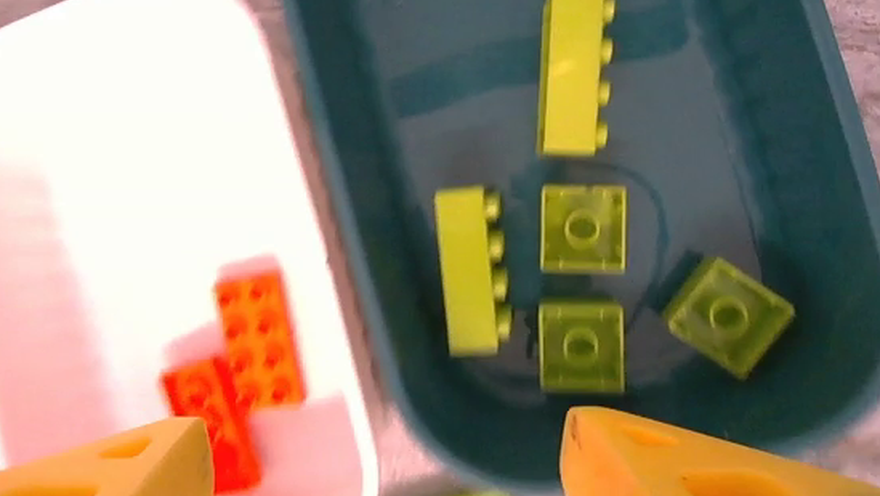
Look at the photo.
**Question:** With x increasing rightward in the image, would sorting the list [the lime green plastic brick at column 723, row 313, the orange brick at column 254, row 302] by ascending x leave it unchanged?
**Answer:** no

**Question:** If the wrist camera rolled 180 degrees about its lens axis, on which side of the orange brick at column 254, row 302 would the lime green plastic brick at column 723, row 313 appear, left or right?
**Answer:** left

